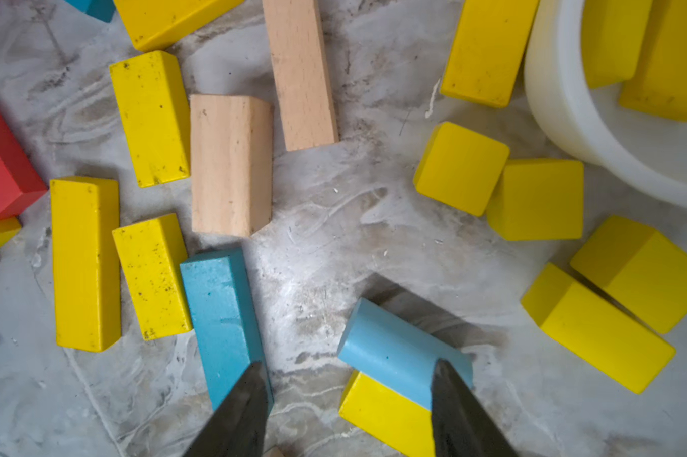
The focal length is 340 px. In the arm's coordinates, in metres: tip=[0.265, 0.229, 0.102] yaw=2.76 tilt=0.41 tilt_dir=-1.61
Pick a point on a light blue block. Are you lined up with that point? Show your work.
Light blue block: pixel (393, 341)
Going straight down, the gripper lands at: (375, 276)
Offset right in the image ≈ 0.010 m
Offset up in the image ≈ -0.020 m
Image right, in the arm's axes = (cos(yaw), sin(yaw)) = (cos(2.76), sin(2.76)) = (-0.928, 0.372)
Image up, in the arm's axes = (-sin(yaw), cos(yaw)) = (-0.372, -0.928)
Move = offset right · image right + offset up · image up = 0.010 · (-0.928, 0.372) + (-0.020) · (-0.372, -0.928) = (-0.002, 0.022) m
Goal = tip + move = (0.265, 0.229) + (-0.002, 0.022) = (0.263, 0.251) m
Length of the move = √((-0.002)² + 0.022²) = 0.022 m
Lined up (within 0.02 m)? 0.022 ≥ 0.02, so no
